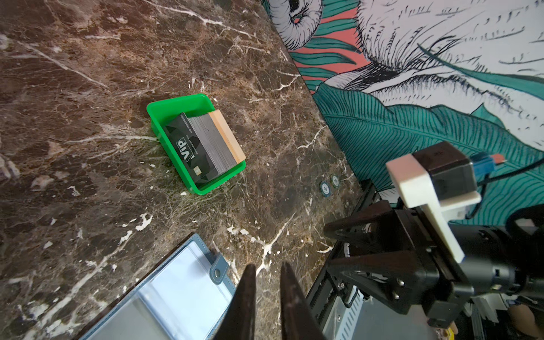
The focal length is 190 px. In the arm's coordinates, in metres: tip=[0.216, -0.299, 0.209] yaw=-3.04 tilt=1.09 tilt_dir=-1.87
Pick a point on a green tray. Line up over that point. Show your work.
Green tray: pixel (195, 104)
Going straight down, the gripper lands at: (168, 275)
Gap right in the picture ~ -0.014 m (measured parallel to the ground, though from here the point appears right of the landing spot)
Gap up in the picture ~ 0.224 m
Picture right, in the arm's axes = (cos(yaw), sin(yaw)) = (cos(-3.04), sin(-3.04)) = (-0.995, -0.101)
Picture up, in the arm's axes = (-sin(yaw), cos(yaw)) = (0.101, -0.995)
Move = gap right * picture right + gap up * picture up = -0.014 * (-0.995, -0.101) + 0.224 * (0.101, -0.995) = (0.037, -0.221) m
Goal = tip + move = (0.216, -0.299) + (0.037, -0.221) = (0.253, -0.520) m
Length of the move = sqrt(0.037**2 + (-0.221)**2) = 0.224 m
Lined up to begin with (within 0.02 m)? 0.224 >= 0.02, so no
